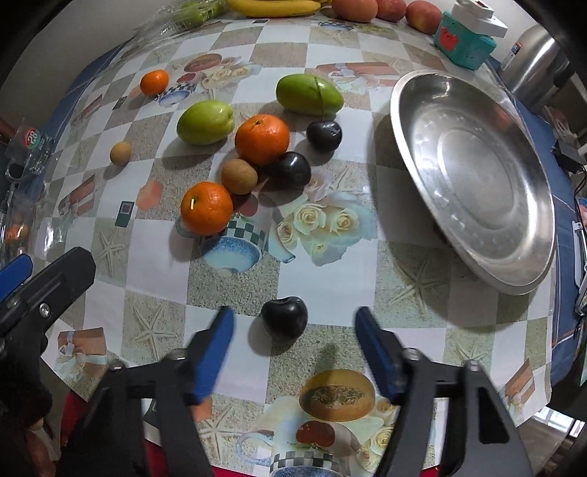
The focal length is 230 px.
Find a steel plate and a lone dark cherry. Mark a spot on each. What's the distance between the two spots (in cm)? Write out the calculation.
Steel plate: at (473, 176), depth ≈ 15.4 cm
Lone dark cherry: at (284, 317), depth ≈ 12.3 cm
Difference in the image plane ≈ 20.9 cm
Depth difference = 15.4 − 12.3 = 3.1 cm
Distance = √(difference in the image plane² + depth difference²) = √(20.9² + 3.1²) = 21.1 cm
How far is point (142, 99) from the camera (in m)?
0.188
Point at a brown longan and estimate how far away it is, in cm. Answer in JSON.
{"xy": [239, 176], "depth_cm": 13.8}
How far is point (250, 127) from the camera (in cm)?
13.2
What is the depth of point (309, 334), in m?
0.141
